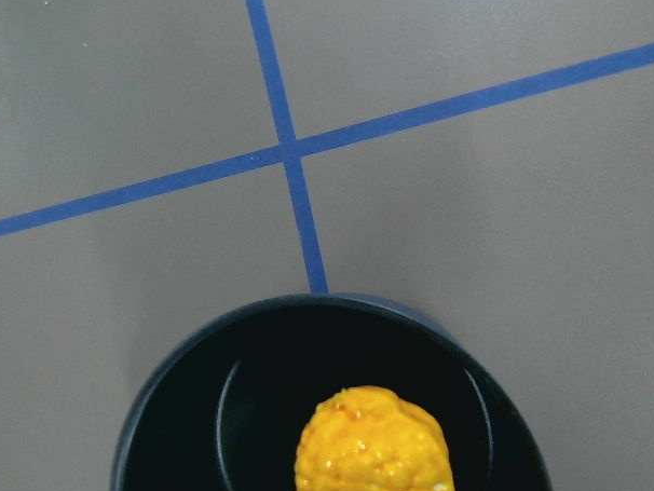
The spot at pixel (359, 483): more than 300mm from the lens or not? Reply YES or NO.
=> NO.
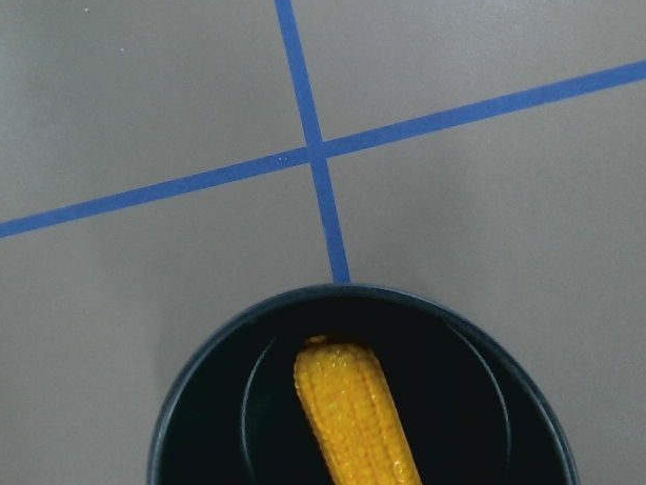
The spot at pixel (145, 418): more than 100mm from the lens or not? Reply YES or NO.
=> YES.
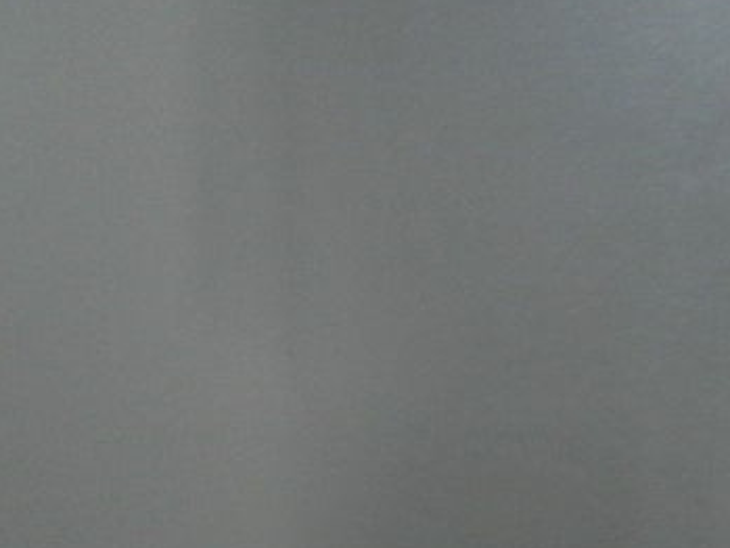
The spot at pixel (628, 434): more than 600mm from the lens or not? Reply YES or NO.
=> NO.
